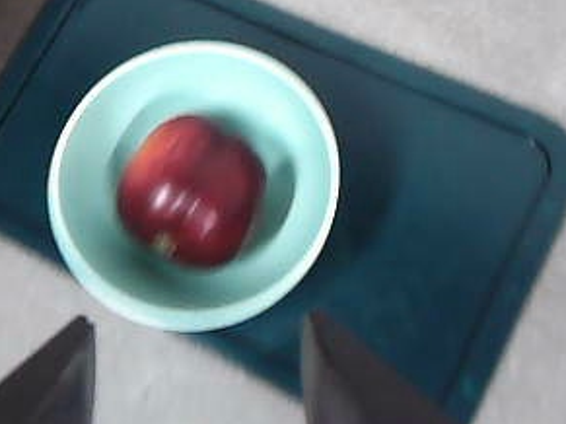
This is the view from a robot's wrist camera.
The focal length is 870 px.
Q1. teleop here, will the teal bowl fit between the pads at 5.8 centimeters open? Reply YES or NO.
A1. NO

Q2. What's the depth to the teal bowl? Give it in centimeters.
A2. around 37.2 centimeters

